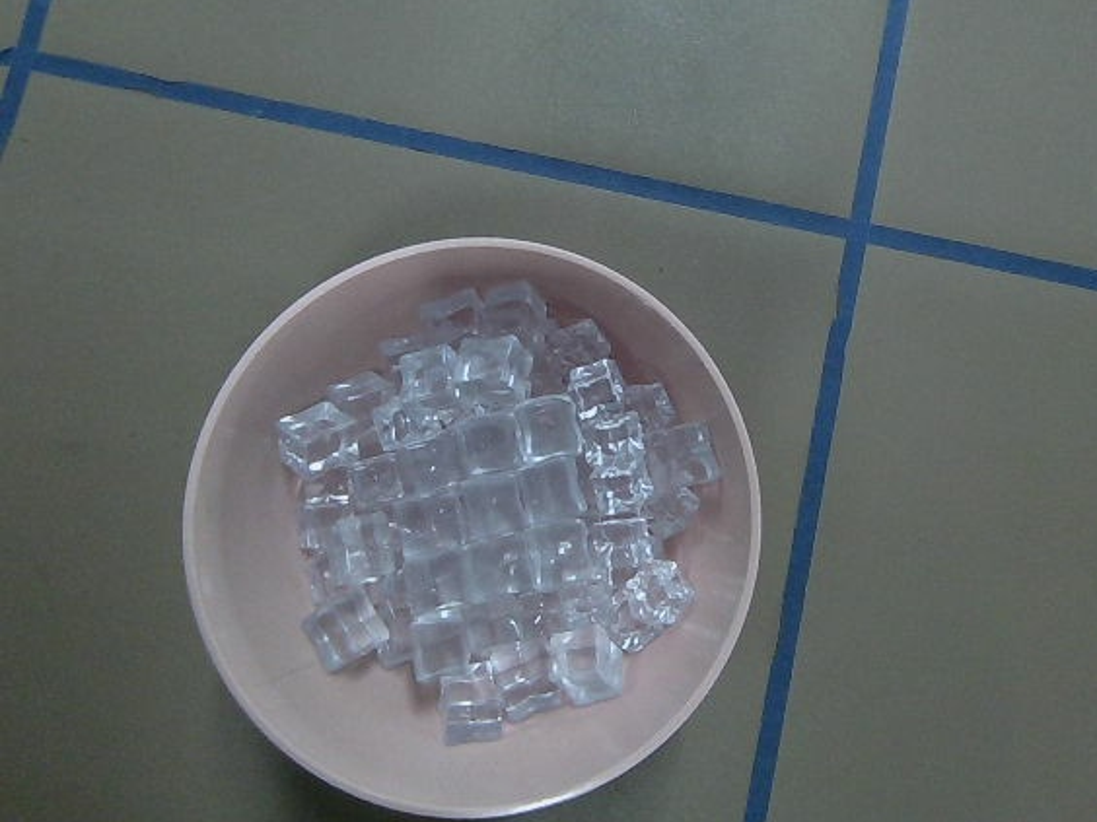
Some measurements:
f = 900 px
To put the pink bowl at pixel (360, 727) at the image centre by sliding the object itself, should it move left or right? Right
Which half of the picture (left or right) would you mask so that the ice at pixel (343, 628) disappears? Left
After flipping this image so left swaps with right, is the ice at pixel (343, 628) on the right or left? Right
